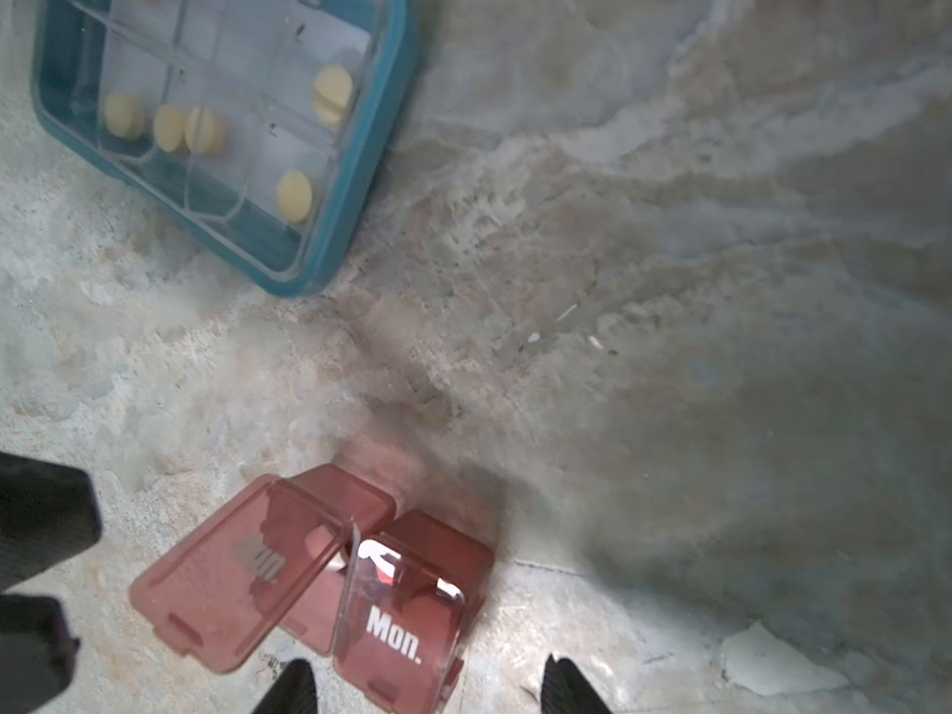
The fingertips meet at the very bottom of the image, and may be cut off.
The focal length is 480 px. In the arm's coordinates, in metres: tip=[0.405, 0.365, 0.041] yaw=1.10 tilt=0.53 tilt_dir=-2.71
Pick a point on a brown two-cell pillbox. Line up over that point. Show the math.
Brown two-cell pillbox: at (375, 581)
Where the gripper would land: (432, 662)
Gap right in the image ≈ -0.014 m
Gap up in the image ≈ 0.015 m
Image right, in the arm's axes = (cos(yaw), sin(yaw)) = (cos(1.10), sin(1.10)) = (0.454, 0.891)
Image up, in the arm's axes = (-sin(yaw), cos(yaw)) = (-0.891, 0.454)
Move = gap right × image right + gap up × image up = -0.014 × (0.454, 0.891) + 0.015 × (-0.891, 0.454) = (-0.020, -0.006) m
New position = tip + move = (0.405, 0.365) + (-0.020, -0.006) = (0.385, 0.359) m
Distance to move = √((-0.020)² + (-0.006)²) = 0.021 m
Lined up to begin with (within 0.02 m)? 0.021 ≥ 0.02, so no
